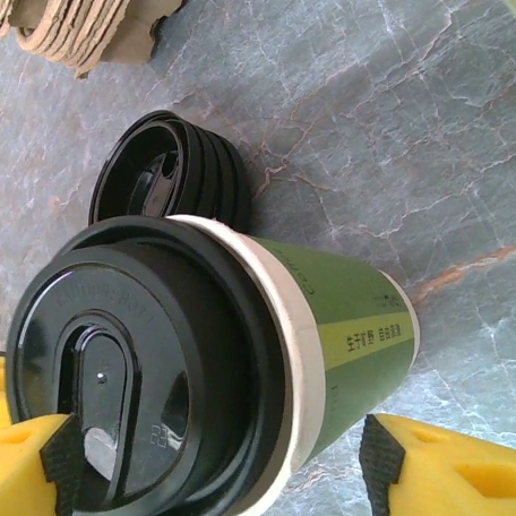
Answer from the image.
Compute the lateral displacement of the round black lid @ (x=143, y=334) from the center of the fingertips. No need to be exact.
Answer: Left 17 millimetres.
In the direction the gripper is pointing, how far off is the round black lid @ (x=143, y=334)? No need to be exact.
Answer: 14 millimetres.
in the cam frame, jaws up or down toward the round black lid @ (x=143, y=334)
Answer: Up.
